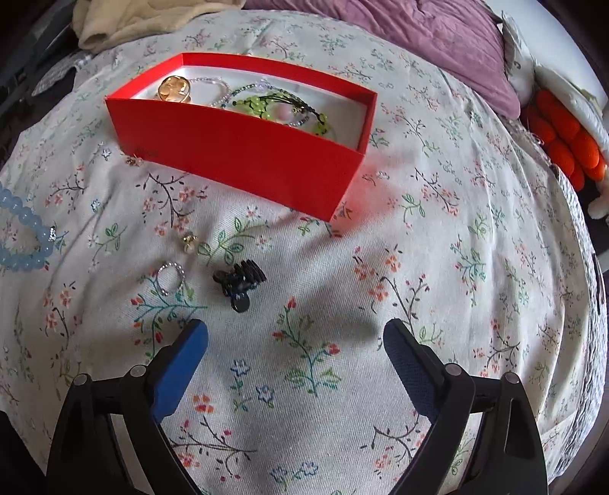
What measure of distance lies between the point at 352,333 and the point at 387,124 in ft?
0.677

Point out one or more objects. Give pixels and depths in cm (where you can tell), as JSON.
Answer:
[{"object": "little gold earring", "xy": [189, 241], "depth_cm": 12.5}, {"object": "small sparkly ring", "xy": [170, 279]}]

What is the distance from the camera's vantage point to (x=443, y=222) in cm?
15.8

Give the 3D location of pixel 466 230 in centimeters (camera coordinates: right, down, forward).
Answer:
(14.4, -2.3, 16.2)

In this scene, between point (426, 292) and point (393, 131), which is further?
point (393, 131)

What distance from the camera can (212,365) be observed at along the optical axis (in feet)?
0.337

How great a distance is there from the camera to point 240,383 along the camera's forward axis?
0.101m

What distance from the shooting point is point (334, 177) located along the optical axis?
0.366 feet

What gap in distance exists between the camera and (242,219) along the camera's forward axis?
13.5cm

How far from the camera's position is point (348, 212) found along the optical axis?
14.7cm

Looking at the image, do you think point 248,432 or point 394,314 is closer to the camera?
point 248,432

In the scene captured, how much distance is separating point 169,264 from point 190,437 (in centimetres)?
9.5

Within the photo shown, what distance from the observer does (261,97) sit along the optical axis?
0.426 ft

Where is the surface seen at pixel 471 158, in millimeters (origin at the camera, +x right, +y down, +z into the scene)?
(215, -123, 212)

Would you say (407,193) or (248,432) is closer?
(248,432)

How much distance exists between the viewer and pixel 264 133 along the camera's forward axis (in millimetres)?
100

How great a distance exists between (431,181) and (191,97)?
212 mm

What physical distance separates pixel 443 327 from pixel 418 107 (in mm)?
274
